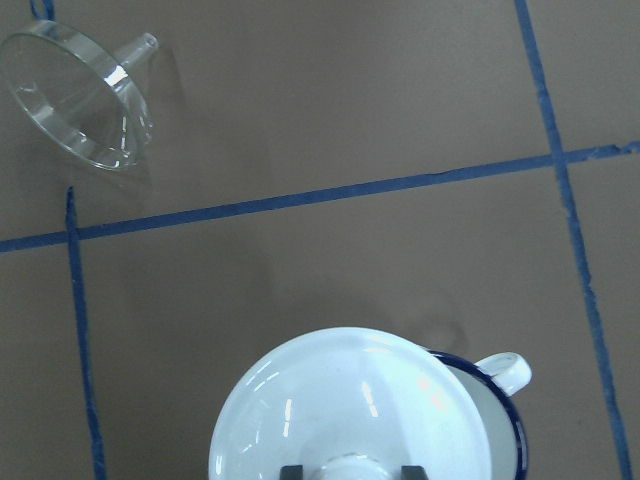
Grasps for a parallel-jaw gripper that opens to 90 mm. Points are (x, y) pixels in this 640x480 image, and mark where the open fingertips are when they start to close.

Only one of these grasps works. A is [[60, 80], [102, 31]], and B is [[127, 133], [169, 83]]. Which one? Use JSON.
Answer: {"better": "A", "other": "misses"}

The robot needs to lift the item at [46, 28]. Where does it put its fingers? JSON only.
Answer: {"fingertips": [[67, 83], [113, 36]]}

